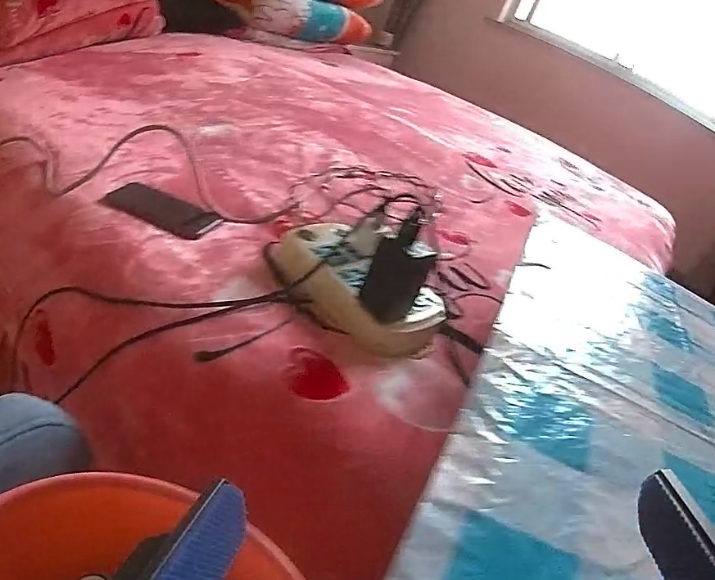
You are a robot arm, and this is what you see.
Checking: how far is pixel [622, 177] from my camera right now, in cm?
242.3 cm

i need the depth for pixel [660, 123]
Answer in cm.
222.5 cm

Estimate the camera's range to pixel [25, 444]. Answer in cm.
28.1 cm

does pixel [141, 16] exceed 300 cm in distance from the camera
nope

